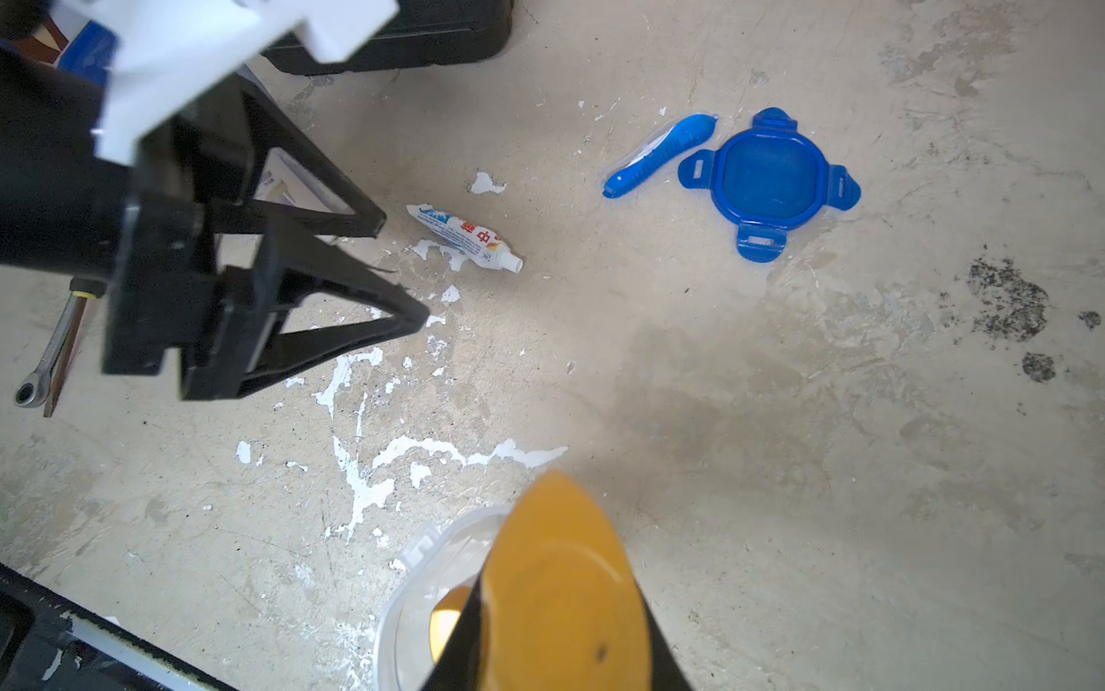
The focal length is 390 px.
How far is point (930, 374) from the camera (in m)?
0.256
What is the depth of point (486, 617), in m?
0.071
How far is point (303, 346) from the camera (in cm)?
15.6
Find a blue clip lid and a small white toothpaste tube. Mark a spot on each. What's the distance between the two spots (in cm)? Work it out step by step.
Blue clip lid: pixel (769, 176), depth ≈ 30.1 cm
Small white toothpaste tube: pixel (477, 240), depth ≈ 30.7 cm
Gap across the image ≈ 23.1 cm
Depth gap = 30.7 - 30.1 = 0.6 cm
Distance = √(gap across the image² + depth gap²) = √(23.1² + 0.6²) = 23.1 cm
